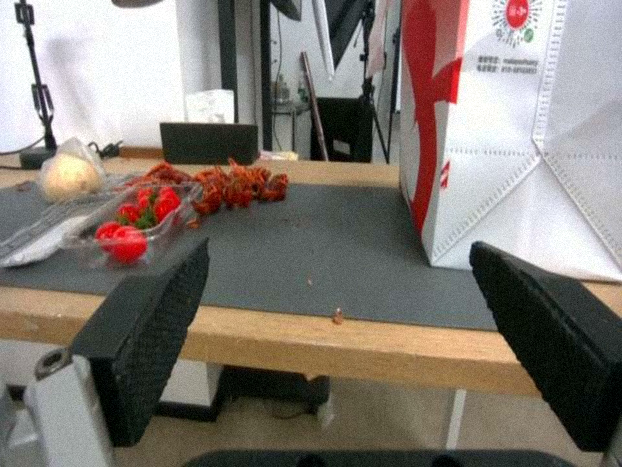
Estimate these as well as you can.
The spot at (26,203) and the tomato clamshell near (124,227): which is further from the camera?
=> My answer is the spot at (26,203).
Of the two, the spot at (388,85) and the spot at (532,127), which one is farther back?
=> Probably the spot at (388,85).
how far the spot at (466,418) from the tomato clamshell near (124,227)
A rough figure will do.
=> It comes to 126 centimeters.
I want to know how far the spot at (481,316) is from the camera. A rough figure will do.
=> Its depth is about 27 centimeters.
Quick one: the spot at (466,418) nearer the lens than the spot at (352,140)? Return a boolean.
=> true
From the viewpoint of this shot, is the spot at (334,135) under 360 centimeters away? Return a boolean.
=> true
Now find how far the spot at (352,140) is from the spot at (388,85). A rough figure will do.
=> I get 45 centimeters.
